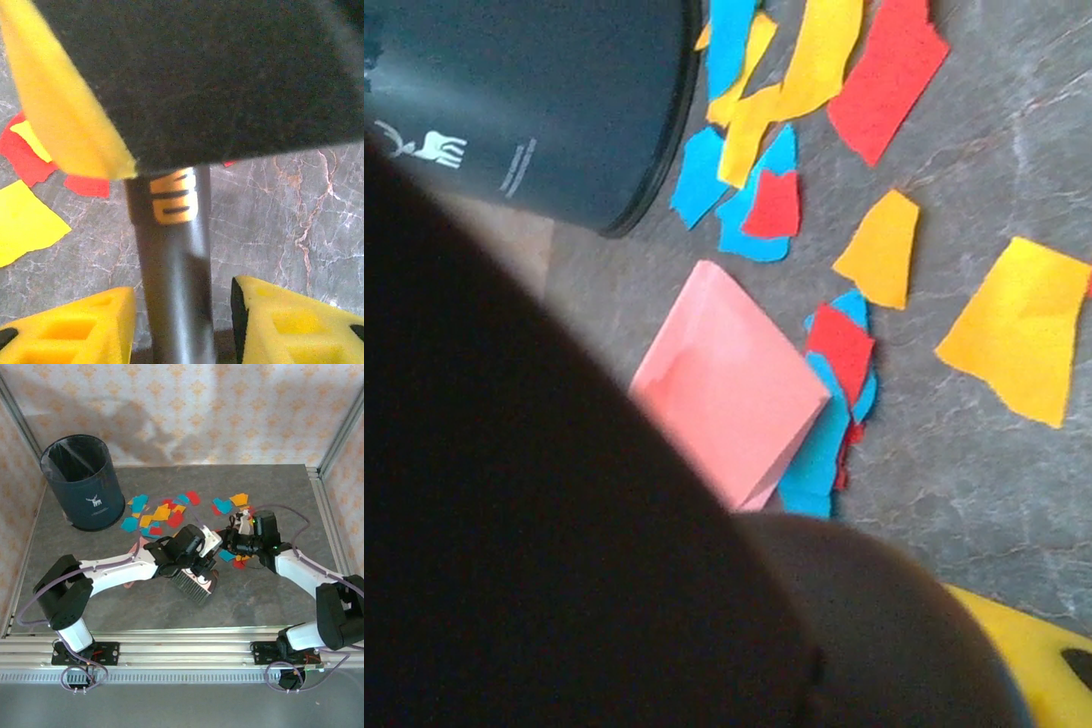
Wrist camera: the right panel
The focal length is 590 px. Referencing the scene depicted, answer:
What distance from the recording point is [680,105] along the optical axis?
0.430 m

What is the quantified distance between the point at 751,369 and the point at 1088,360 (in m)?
0.181

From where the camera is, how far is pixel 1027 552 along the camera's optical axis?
0.185 m

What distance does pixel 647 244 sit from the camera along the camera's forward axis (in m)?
0.472

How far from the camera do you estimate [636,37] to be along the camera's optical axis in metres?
0.408

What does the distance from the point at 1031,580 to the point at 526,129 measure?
39.7 centimetres

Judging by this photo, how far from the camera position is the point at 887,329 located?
0.813 feet

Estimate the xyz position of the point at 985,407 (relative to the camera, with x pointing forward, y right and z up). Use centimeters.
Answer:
(20.4, 9.1, -1.5)

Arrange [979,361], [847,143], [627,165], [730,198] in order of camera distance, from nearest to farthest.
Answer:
[979,361], [847,143], [730,198], [627,165]

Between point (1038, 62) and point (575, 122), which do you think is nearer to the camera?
point (1038, 62)

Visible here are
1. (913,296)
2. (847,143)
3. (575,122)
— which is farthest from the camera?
(575,122)

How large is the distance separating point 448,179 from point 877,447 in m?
0.363

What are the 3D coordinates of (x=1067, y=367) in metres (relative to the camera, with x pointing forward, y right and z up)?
(0.180, 0.108, -0.001)

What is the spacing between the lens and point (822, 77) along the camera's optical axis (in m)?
0.301

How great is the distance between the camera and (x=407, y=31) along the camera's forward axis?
1.167 ft

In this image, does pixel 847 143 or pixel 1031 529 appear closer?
pixel 1031 529

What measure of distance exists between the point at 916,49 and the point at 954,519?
195mm

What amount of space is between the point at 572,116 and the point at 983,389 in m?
0.336

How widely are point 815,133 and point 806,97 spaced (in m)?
0.023

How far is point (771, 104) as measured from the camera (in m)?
0.340

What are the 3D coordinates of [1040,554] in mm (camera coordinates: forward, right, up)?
(181, 99, -60)

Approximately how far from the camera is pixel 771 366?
312 mm
